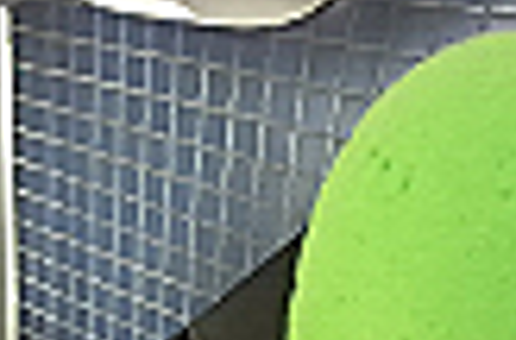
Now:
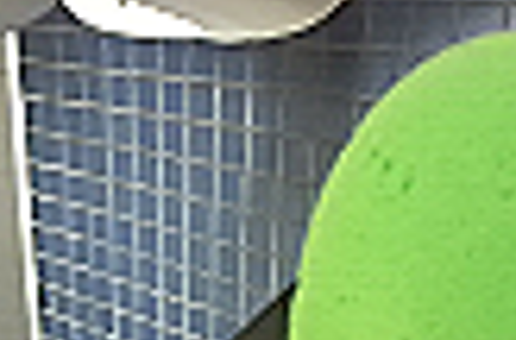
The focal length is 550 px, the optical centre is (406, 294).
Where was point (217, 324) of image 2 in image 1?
[191, 300]
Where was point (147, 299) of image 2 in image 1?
[128, 274]
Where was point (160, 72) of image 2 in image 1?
[149, 51]
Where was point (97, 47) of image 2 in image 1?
[90, 21]
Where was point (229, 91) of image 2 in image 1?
[216, 75]
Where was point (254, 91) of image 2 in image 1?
[241, 77]
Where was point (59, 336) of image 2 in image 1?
[37, 305]
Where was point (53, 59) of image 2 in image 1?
[42, 28]
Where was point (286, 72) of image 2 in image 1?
[272, 61]
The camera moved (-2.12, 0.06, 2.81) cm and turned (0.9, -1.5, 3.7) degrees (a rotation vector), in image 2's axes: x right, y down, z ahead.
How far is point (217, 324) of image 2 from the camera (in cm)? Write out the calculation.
In image 1: (191, 300)
Lens distortion: small
Corrected for the turn = (191, 300) rotated by (-0.9, 1.5, -3.7) degrees = (208, 322)
Parallax in x = 208 - 217 = -9 px, too small to triangulate
Depth ~ 80.3 cm
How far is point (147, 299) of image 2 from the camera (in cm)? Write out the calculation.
In image 1: (128, 274)
Lens distortion: small
Corrected for the turn = (128, 274) rotated by (-0.9, 1.5, -3.7) degrees = (145, 300)
Parallax in x = 145 - 147 = -2 px, too small to triangulate
Depth ~ 86.3 cm
